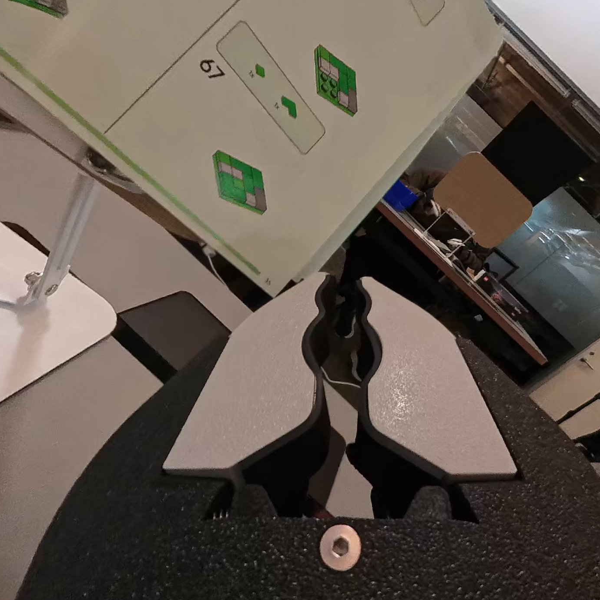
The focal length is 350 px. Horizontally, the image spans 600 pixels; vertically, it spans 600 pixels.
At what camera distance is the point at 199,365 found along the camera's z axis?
0.089m

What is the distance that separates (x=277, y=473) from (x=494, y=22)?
0.794 ft

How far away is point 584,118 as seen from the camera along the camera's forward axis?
2796mm

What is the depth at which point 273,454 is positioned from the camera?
6.6 cm

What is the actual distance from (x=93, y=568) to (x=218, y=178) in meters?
0.148

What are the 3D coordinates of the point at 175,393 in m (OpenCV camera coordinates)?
(-0.027, 0.021, 0.082)

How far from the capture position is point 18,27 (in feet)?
0.503

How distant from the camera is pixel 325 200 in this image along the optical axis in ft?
0.613

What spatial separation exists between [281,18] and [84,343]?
0.841 ft

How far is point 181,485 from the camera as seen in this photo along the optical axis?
6.3 centimetres

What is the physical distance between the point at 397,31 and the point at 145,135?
0.433 ft

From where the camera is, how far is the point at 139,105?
157 mm

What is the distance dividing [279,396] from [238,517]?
1.02 inches

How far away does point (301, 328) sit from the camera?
9.7 centimetres

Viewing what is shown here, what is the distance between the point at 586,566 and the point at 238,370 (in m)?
0.072

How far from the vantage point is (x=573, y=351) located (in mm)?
3251

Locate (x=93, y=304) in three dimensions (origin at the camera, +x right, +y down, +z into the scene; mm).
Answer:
(-170, 5, 322)

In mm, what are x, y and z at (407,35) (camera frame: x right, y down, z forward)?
(56, -134, 175)
